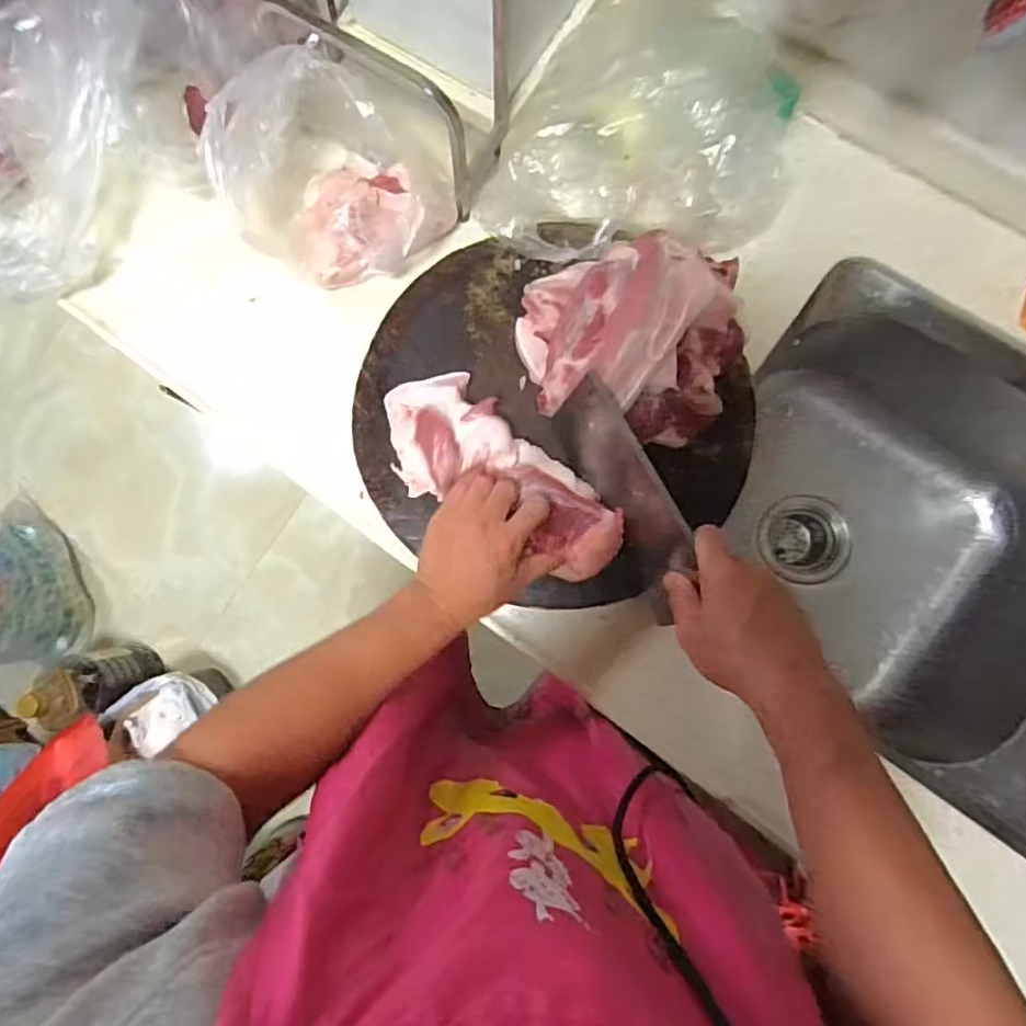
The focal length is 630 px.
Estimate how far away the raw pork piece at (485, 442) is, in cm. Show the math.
Edges: (390, 390), (592, 576)
Real size ≈ 24.3 cm
Size in pixels = √((592 − 390)² + (576 − 390)²) = 275 px
Depth = focal length × real size / size in pixels = 630 × 24.3 / 275 = 55.7 cm
